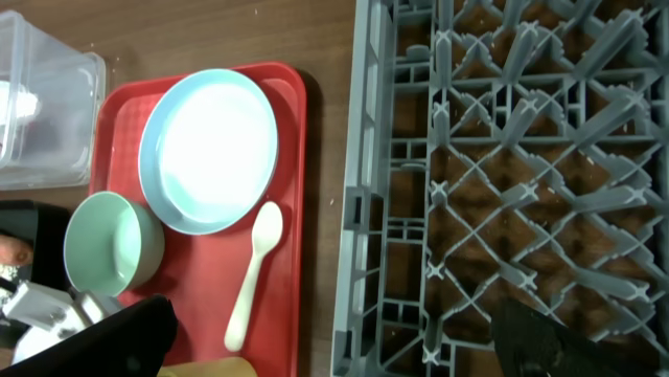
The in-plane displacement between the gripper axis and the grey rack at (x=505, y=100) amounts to 15cm to the right and 2cm up.
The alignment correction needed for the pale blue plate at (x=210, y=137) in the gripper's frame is 14cm to the left and 4cm down.
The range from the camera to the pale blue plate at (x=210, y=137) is 40cm.
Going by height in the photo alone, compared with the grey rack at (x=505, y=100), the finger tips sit lower.
